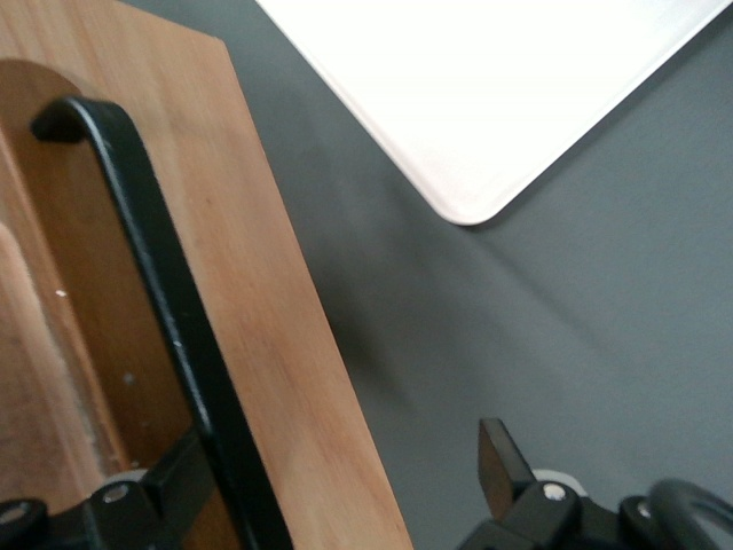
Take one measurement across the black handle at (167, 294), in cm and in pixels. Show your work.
True size ~ 13.5 cm
Edge pixels: (67, 97), (287, 529)
Size in pixels = sqrt((287 - 67)**2 + (529 - 97)**2) = 485 px
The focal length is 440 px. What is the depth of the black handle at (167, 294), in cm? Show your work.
Depth = focal length * true size / size in pixels = 440 * 13.5 / 485 = 12.2 cm
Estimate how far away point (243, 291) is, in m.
0.173
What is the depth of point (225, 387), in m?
0.123
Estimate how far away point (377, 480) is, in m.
0.199
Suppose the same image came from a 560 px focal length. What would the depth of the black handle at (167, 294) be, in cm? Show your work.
Depth = focal length * true size / size in pixels = 560 * 13.5 / 485 = 15.6 cm
